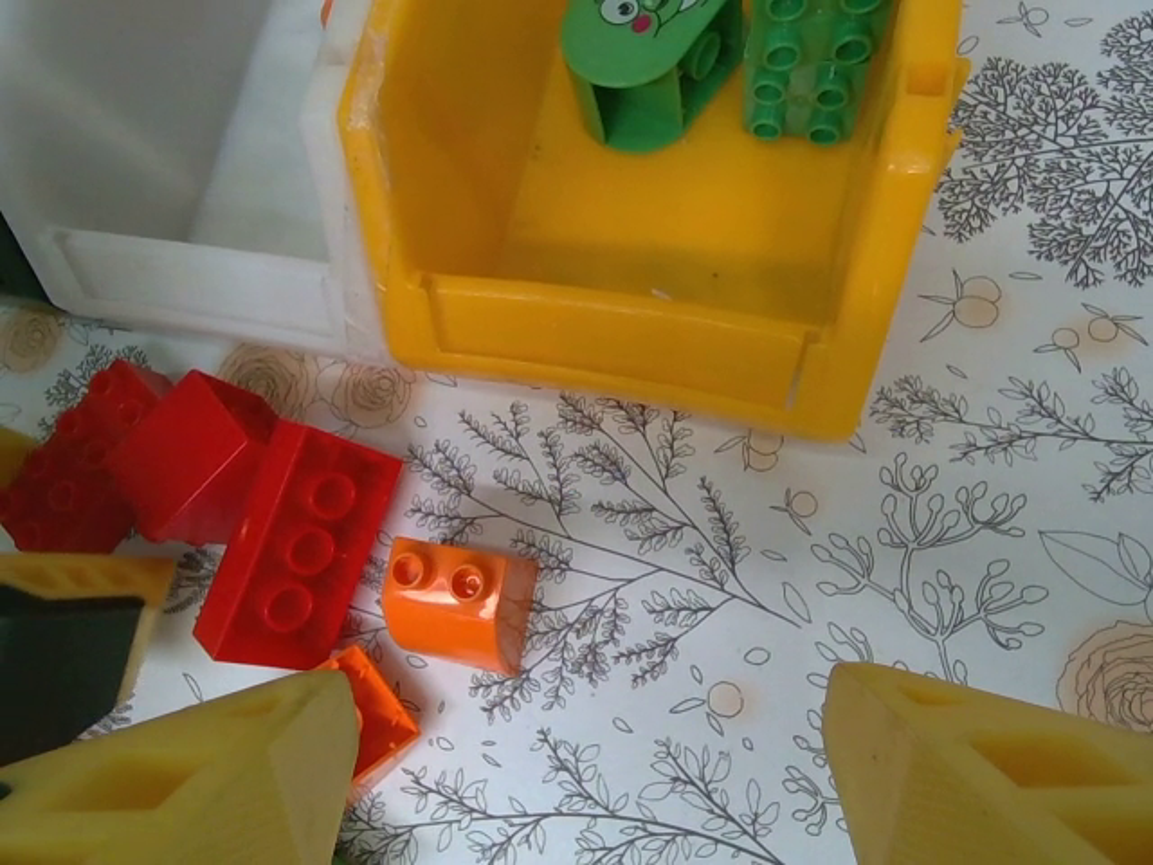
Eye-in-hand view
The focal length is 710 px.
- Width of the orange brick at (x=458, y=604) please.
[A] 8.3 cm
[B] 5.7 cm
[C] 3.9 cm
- [C] 3.9 cm
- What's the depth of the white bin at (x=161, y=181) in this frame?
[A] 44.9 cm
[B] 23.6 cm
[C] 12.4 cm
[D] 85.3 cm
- [B] 23.6 cm
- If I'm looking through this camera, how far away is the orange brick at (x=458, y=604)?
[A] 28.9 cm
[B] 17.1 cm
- [B] 17.1 cm
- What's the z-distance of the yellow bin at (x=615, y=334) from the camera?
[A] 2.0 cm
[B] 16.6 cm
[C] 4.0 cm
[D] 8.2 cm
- [B] 16.6 cm
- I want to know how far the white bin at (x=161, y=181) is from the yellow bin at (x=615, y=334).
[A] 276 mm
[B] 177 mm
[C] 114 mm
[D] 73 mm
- [B] 177 mm
